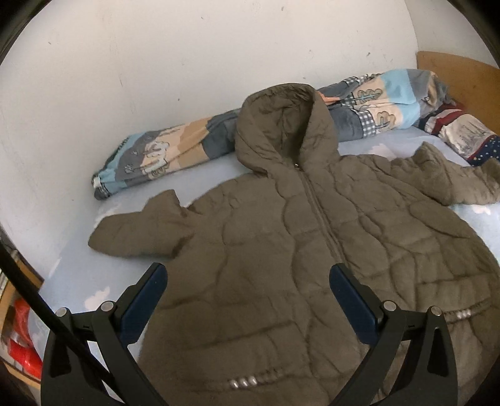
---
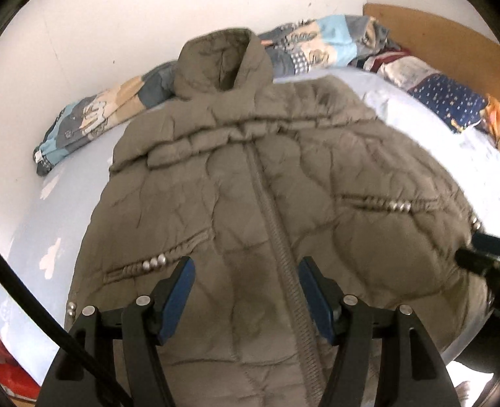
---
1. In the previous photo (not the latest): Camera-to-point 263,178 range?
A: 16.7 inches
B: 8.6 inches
A: 16.7 inches
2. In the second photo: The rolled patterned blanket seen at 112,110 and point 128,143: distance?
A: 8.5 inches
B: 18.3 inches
B: 18.3 inches
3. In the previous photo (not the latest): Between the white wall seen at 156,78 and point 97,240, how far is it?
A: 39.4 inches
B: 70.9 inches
A: 39.4 inches
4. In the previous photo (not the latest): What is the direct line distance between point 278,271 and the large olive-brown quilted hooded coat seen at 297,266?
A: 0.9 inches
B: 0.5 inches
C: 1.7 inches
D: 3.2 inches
A: 0.9 inches
